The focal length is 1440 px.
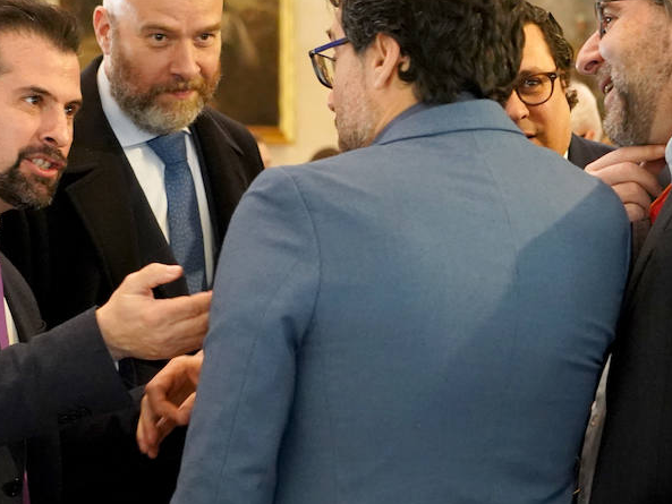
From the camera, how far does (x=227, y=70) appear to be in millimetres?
9005

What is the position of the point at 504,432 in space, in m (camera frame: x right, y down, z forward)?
(0.26, 0.28, 2.23)

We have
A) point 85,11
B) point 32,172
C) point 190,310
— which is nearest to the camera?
point 190,310

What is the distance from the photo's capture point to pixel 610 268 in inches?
92.6

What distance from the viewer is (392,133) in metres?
2.36

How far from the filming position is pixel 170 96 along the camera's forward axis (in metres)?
3.83

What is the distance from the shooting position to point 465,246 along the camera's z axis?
2.23m

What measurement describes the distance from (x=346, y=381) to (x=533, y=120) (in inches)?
65.8

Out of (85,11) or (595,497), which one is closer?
(595,497)

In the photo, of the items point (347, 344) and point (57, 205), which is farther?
point (57, 205)

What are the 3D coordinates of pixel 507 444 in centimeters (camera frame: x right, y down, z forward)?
(27, 30, 224)

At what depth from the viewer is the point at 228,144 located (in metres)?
3.99

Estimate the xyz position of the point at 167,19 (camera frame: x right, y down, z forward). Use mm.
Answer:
(-457, -630, 3913)

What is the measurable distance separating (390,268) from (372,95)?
37 centimetres

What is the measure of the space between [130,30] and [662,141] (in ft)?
5.76

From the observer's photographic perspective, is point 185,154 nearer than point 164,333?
No

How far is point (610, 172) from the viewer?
9.36ft

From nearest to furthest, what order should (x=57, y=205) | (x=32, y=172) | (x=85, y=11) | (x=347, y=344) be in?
(x=347, y=344)
(x=32, y=172)
(x=57, y=205)
(x=85, y=11)

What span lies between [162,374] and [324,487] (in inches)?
30.6

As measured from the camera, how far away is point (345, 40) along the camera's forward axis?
2.47 m

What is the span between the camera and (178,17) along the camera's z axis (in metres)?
3.92

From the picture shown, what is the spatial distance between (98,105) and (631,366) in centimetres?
197

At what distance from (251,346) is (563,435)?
531 millimetres
